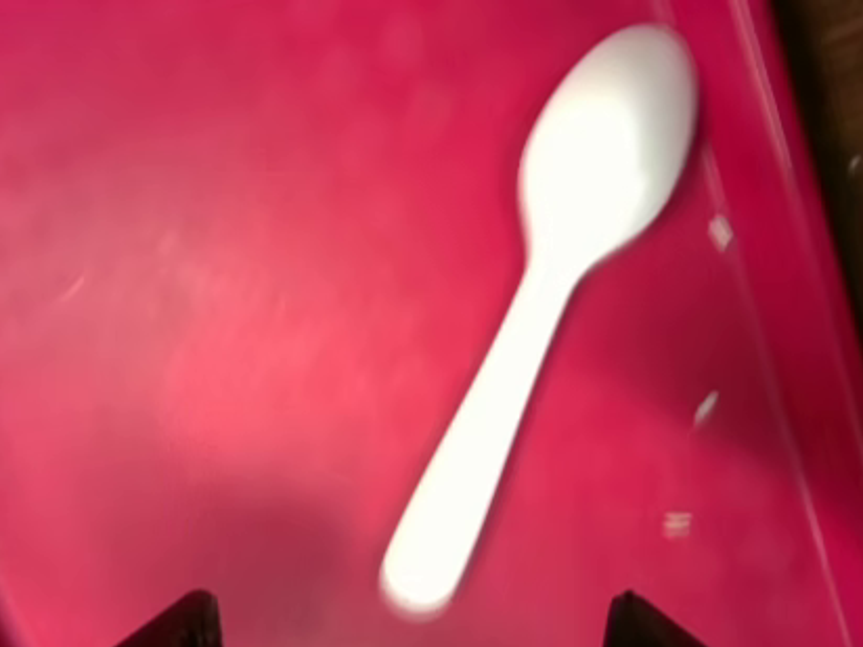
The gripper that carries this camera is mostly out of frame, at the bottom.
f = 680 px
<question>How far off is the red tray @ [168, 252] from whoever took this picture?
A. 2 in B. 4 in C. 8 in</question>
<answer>C.</answer>
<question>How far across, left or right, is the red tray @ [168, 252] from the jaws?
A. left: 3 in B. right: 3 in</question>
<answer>A.</answer>
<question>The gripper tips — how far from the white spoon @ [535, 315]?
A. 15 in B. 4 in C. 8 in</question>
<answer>B.</answer>
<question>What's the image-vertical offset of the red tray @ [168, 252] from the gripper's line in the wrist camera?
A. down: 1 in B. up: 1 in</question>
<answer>B.</answer>
